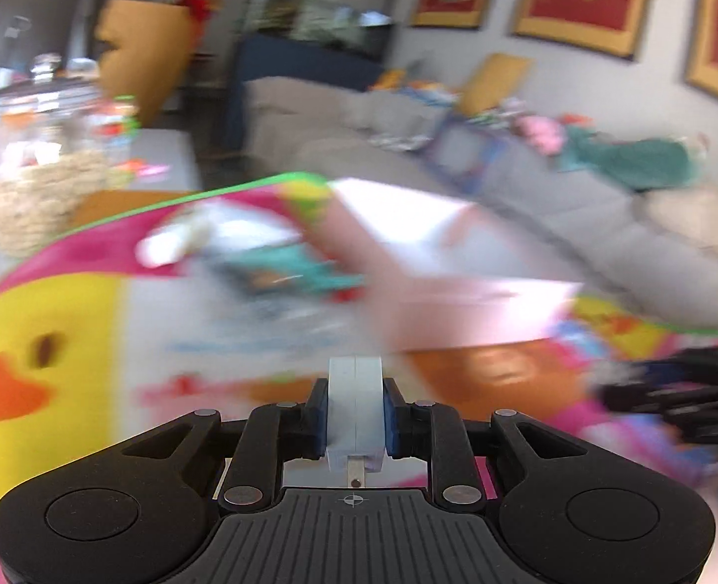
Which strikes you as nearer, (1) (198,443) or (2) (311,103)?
(1) (198,443)

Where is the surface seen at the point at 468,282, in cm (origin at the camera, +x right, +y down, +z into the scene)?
(8.0, -0.7, 26.3)

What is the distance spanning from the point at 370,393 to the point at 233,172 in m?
2.01

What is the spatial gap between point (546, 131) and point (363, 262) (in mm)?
1145

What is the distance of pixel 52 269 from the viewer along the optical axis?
22.5 centimetres

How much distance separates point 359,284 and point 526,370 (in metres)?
0.17

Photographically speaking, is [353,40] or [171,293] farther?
[353,40]

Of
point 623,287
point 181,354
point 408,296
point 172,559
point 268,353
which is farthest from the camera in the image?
point 623,287

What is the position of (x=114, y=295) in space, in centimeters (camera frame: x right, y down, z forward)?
(-17.7, 0.2, 22.8)

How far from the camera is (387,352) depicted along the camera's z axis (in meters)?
0.27

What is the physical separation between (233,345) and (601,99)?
1.53m

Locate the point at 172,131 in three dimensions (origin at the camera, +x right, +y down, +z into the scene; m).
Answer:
(-0.693, -0.603, 1.175)

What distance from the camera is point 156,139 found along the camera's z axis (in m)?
1.05

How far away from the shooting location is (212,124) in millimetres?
2880

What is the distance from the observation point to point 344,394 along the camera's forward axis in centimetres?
12.3

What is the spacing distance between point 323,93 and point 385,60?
0.68 meters

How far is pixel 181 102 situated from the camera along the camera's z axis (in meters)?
3.21

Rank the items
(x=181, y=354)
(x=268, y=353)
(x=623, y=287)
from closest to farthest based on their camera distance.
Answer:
(x=181, y=354) → (x=268, y=353) → (x=623, y=287)

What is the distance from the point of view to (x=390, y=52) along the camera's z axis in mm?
2202

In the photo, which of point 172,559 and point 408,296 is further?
point 408,296

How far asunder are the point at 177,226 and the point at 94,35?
505.3cm

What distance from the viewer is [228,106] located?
1.95m

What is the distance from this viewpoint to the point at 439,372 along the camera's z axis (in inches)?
10.71
